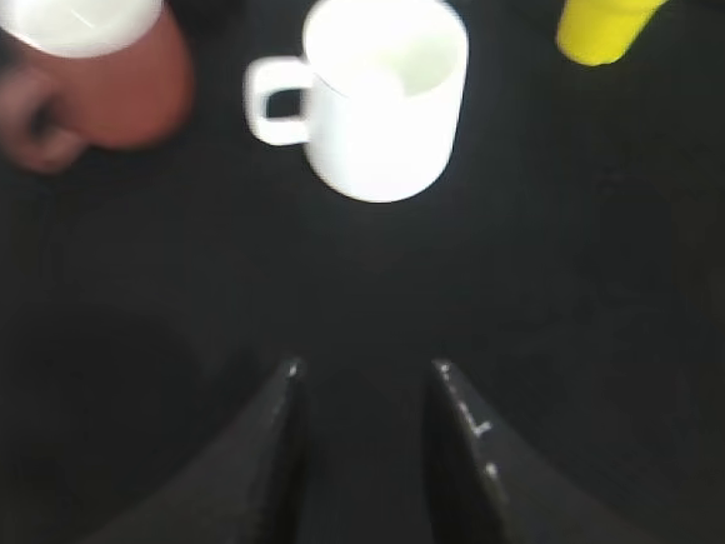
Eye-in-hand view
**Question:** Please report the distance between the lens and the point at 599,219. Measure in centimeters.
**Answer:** 37.6

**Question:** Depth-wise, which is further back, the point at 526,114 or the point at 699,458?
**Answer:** point at 526,114

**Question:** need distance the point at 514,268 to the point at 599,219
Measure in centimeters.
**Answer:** 6.5

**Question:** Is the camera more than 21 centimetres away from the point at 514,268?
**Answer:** Yes

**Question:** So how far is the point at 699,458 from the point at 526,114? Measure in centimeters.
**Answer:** 22.6

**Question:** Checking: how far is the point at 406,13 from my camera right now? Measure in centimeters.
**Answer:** 35.0

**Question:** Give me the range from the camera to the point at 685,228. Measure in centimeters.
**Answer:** 37.5

